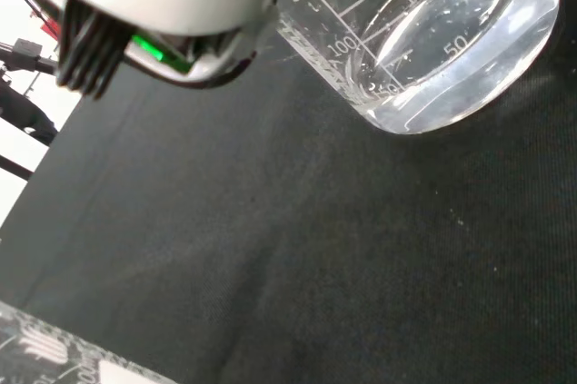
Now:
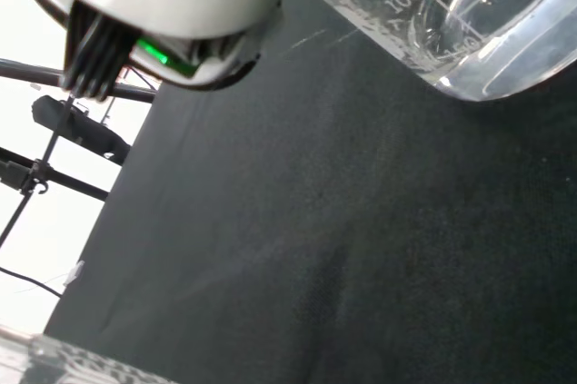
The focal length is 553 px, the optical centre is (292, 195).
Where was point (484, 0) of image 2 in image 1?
[406, 57]
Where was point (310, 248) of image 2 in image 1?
[239, 246]
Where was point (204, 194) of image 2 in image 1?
[139, 185]
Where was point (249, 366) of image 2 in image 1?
[172, 347]
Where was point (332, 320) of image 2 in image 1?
[252, 310]
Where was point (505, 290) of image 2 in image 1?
[395, 293]
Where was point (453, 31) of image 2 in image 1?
[379, 77]
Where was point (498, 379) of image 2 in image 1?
[381, 363]
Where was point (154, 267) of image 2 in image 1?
[81, 251]
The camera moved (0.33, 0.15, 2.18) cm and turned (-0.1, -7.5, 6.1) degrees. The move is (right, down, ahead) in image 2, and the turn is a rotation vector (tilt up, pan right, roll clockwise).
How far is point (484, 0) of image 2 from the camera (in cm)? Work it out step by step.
Match in image 1: (406, 57)
Lens distortion: small
Without the rotation = (406, 57) rotated by (0.1, 7.5, -6.1) degrees = (468, 35)
Disparity in y = 35 - 0 = 35 px
Pixels from centre = 35 - 195 = -160 px
Depth = (focal length * move down - pixels from centre * move ahead) / disparity = (553 * 0.15 - (-160) * 2.18) / 35 = (82.95 - (-348.8)) / 35 = 431.75 / 35 = 12.3 cm
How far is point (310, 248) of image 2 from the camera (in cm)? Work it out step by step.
Match in image 1: (239, 246)
Lens distortion: small
Without the rotation = (239, 246) rotated by (0.1, 7.5, -6.1) degrees = (317, 246)
Disparity in x = 317 - 310 = 7 px, too small to triangulate
Estimated depth ~ 18.2 cm
